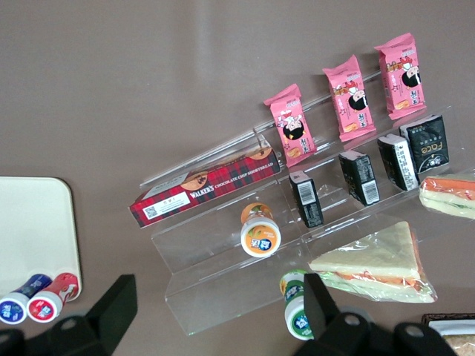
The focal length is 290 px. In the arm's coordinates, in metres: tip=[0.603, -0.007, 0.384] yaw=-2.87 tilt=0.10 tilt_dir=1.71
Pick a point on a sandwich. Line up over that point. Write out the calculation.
Sandwich: at (449, 193)
Where the gripper would land: (237, 172)
Error right in the picture ~ 0.273 m
Error up in the picture ~ -0.017 m
Picture right, in the arm's axes = (cos(yaw), sin(yaw)) = (cos(-2.87), sin(-2.87)) = (-0.963, -0.268)
Picture up, in the arm's axes = (-sin(yaw), cos(yaw)) = (0.268, -0.963)
Move = error right * picture right + error up * picture up = 0.273 * (-0.963, -0.268) + (-0.017) * (0.268, -0.963) = (-0.267, -0.057) m
New position = tip + move = (0.603, -0.007) + (-0.267, -0.057) = (0.336, -0.064) m
Length of the move = sqrt((-0.267)**2 + (-0.057)**2) = 0.273 m
Lined up to begin with (within 0.02 m)? 0.273 >= 0.02, so no
